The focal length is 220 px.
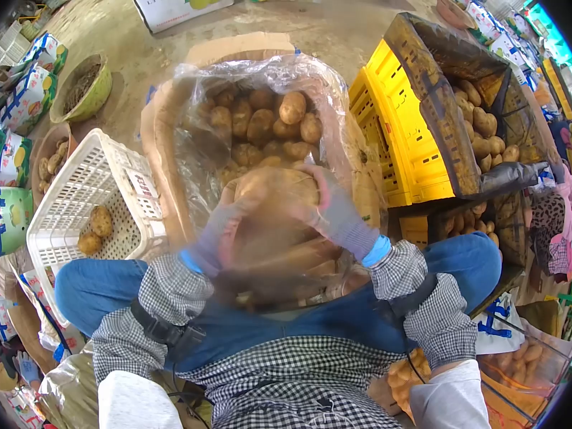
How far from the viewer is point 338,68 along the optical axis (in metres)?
0.730

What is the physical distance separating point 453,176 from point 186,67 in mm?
625

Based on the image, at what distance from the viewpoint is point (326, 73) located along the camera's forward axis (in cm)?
40.6

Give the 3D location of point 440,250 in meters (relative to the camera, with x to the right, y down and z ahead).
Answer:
(0.270, 0.062, 0.310)

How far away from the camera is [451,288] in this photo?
0.770 ft

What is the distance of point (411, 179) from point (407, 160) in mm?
46

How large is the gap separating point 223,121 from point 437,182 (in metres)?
0.535

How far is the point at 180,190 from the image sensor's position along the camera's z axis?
44.0 cm

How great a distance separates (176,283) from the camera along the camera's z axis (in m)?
0.246

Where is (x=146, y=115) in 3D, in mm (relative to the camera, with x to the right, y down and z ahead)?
(-369, -264, 456)

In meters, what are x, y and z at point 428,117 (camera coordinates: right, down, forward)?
(0.288, -0.195, 0.342)

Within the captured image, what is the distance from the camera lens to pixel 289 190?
0.280 metres

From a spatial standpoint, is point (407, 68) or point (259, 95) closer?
point (407, 68)

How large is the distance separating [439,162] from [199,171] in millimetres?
545

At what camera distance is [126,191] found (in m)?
0.373

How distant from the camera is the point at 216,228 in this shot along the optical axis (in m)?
0.265

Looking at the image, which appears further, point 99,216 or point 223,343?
point 99,216

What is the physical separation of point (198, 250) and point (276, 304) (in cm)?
48.2

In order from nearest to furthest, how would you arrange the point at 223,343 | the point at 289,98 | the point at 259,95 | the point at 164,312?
the point at 164,312 → the point at 223,343 → the point at 289,98 → the point at 259,95

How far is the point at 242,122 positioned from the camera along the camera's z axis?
1.878ft

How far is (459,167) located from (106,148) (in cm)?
73.5

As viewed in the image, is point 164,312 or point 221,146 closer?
point 164,312

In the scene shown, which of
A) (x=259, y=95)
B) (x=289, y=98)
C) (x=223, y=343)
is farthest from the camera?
(x=259, y=95)
